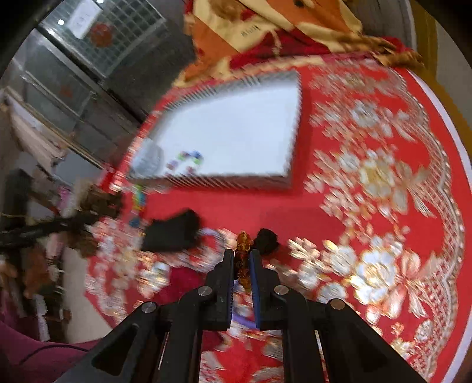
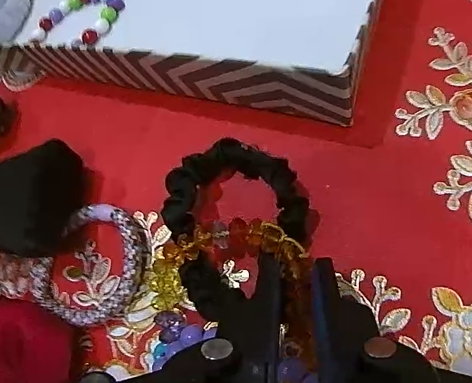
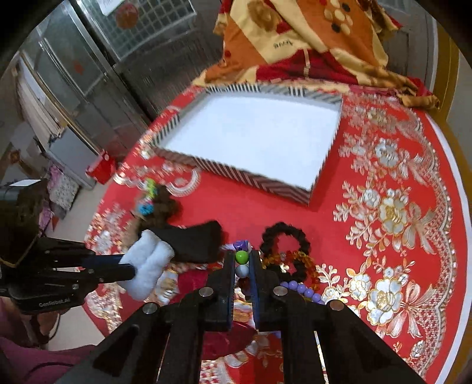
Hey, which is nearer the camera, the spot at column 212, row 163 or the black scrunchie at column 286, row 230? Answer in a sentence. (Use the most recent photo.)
For the spot at column 212, row 163 versus the black scrunchie at column 286, row 230, closer to the camera is the black scrunchie at column 286, row 230.

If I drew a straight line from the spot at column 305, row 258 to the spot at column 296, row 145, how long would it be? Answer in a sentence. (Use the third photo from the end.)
The real-world distance between the spot at column 305, row 258 and the spot at column 296, row 145 is approximately 14.5 cm.

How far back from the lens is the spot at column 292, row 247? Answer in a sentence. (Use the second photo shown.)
The spot at column 292, row 247 lies at roughly 13.5 cm from the camera.

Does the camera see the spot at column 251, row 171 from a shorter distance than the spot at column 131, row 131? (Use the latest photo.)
Yes.

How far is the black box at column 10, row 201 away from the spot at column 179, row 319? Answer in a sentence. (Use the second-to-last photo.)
distance from the black box at column 10, row 201 to the spot at column 179, row 319 is roughly 8.9 cm

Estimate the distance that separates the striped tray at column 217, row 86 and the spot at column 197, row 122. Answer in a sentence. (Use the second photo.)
As the crow flies, the striped tray at column 217, row 86 to the spot at column 197, row 122 is 2.6 cm.

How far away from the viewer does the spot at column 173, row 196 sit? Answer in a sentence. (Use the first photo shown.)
The camera sees the spot at column 173, row 196 at a depth of 28.3 cm.

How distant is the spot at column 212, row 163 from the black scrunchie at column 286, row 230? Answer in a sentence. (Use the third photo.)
The distance from the black scrunchie at column 286, row 230 to the spot at column 212, row 163 is 13.7 cm.

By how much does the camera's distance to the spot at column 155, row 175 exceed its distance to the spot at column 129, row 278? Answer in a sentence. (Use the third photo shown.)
Along the optical axis, the spot at column 155, row 175 is offset behind the spot at column 129, row 278 by 17.6 cm.

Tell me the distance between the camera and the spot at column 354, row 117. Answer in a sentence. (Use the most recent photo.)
The distance between the lens and the spot at column 354, row 117 is 26.2 cm.

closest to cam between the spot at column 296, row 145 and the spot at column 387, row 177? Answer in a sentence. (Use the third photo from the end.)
Comparing the spot at column 296, row 145 and the spot at column 387, row 177, the smaller distance from the camera belongs to the spot at column 387, row 177.

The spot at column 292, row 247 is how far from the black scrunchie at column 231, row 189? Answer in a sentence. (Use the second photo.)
The estimated distance from the spot at column 292, row 247 to the black scrunchie at column 231, row 189 is 3.7 cm.

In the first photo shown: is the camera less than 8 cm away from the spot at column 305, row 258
No.

